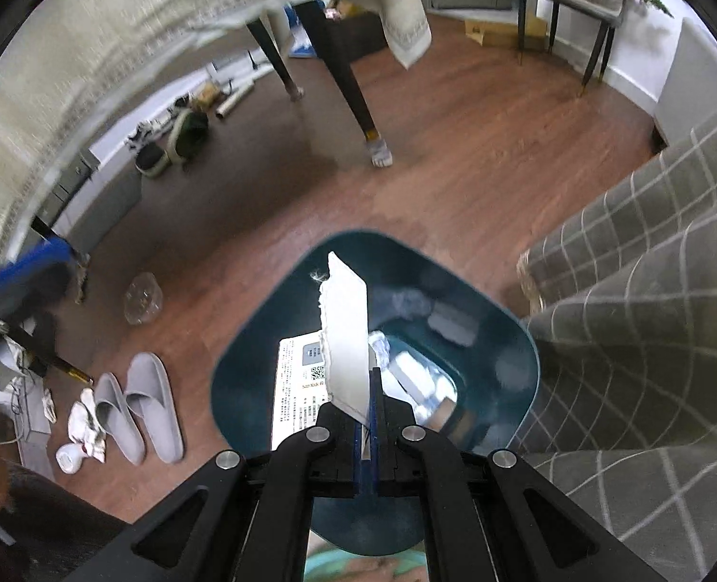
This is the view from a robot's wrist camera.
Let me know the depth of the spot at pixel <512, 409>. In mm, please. 195 millimeters
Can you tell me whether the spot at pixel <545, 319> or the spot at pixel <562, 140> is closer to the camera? the spot at pixel <545, 319>
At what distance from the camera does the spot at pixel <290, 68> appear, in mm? 1034 millimeters
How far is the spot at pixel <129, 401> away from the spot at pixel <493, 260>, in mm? 839 millimeters
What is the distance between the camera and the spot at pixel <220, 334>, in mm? 559 millimeters
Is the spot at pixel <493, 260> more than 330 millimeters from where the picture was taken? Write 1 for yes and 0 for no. 1
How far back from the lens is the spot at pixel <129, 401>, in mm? 477 millimeters
